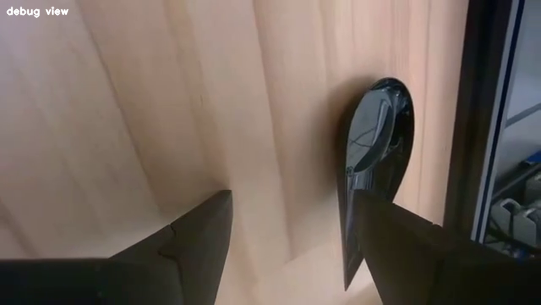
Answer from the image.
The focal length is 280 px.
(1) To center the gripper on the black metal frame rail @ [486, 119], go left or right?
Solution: With respect to the fingers, the black metal frame rail @ [486, 119] is located on the right.
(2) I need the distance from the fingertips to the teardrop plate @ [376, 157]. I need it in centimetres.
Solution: The gap between the jaw tips and the teardrop plate @ [376, 157] is about 4.9 centimeters.
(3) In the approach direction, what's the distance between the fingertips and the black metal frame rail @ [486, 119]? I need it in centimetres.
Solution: The remaining forward travel before the fingers are even with the black metal frame rail @ [486, 119] is 6.5 centimeters.
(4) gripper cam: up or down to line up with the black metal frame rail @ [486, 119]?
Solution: To point straight at the black metal frame rail @ [486, 119], the robot's hand shifts in its camera picture up.
